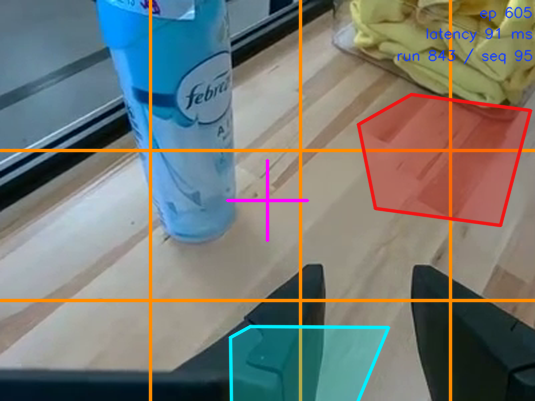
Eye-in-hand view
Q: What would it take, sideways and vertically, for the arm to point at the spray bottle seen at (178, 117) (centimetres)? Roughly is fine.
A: Left 9 cm, up 3 cm.
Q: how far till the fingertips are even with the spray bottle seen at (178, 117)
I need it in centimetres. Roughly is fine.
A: 13 cm.
